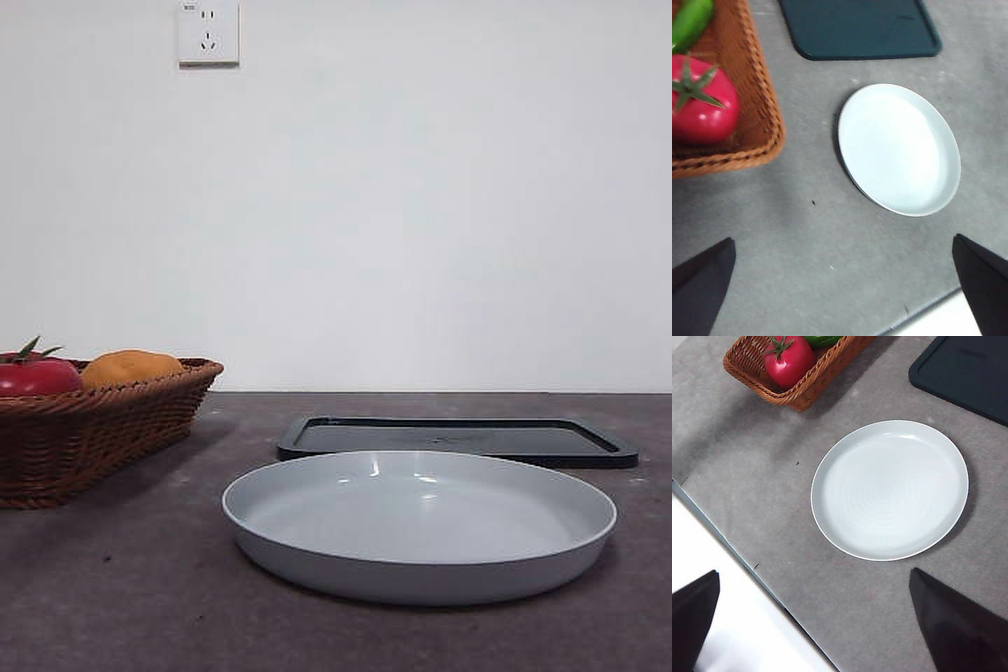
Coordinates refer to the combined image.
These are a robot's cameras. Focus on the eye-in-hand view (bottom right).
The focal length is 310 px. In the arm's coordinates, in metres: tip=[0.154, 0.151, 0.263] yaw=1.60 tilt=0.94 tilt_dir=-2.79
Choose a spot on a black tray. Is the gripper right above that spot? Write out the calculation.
Black tray: pixel (977, 371)
Going straight down, the gripper lands at: (910, 640)
Offset right in the image ≈ 0.128 m
Offset up in the image ≈ 0.312 m
Image right, in the arm's axes = (cos(yaw), sin(yaw)) = (cos(1.60), sin(1.60)) = (-0.029, 1.000)
Image up, in the arm's axes = (-sin(yaw), cos(yaw)) = (-1.000, -0.029)
Move = offset right * image right + offset up * image up = 0.128 * (-0.029, 1.000) + 0.312 * (-1.000, -0.029) = (-0.316, 0.119) m
New position = tip + move = (0.154, 0.151) + (-0.316, 0.119) = (-0.162, 0.270) m
Distance to move = sqrt((-0.316)^2 + 0.119^2) = 0.338 m
Lined up (within 0.02 m)? 0.338 >= 0.02, so no
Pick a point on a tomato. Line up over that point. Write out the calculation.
Tomato: pixel (789, 361)
Going straight down, the gripper lands at: (910, 640)
Offset right in the image ≈ -0.106 m
Offset up in the image ≈ 0.361 m
Image right, in the arm's axes = (cos(yaw), sin(yaw)) = (cos(1.60), sin(1.60)) = (-0.029, 1.000)
Image up, in the arm's axes = (-sin(yaw), cos(yaw)) = (-1.000, -0.029)
Move = offset right * image right + offset up * image up = -0.106 * (-0.029, 1.000) + 0.361 * (-1.000, -0.029) = (-0.358, -0.116) m
New position = tip + move = (0.154, 0.151) + (-0.358, -0.116) = (-0.204, 0.035) m
Distance to move = sqrt((-0.358)^2 + (-0.116)^2) = 0.376 m
Lined up to begin with (within 0.02 m)? 0.376 >= 0.02, so no
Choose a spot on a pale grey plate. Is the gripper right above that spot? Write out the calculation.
Pale grey plate: pixel (891, 489)
Going straight down, the gripper lands at: (910, 640)
Offset right in the image ≈ 0.002 m
Offset up in the image ≈ 0.169 m
Image right, in the arm's axes = (cos(yaw), sin(yaw)) = (cos(1.60), sin(1.60)) = (-0.029, 1.000)
Image up, in the arm's axes = (-sin(yaw), cos(yaw)) = (-1.000, -0.029)
Move = offset right * image right + offset up * image up = 0.002 * (-0.029, 1.000) + 0.169 * (-1.000, -0.029) = (-0.169, -0.003) m
New position = tip + move = (0.154, 0.151) + (-0.169, -0.003) = (-0.015, 0.148) m
Distance to move = sqrt((-0.169)^2 + (-0.003)^2) = 0.169 m
Lined up (within 0.02 m)? 0.169 >= 0.02, so no
